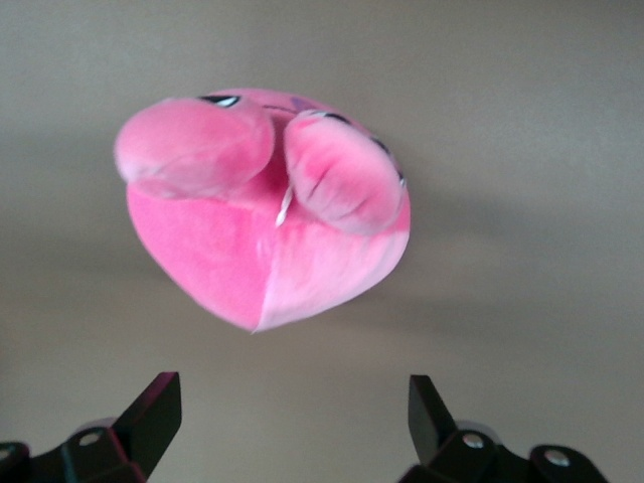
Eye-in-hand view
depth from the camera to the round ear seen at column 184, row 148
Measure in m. 0.125 m
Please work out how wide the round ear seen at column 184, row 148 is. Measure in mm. 34 mm
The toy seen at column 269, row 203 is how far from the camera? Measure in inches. 6.9 in
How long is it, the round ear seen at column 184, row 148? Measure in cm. 5.5 cm
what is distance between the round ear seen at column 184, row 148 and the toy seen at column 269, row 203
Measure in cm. 5.6 cm
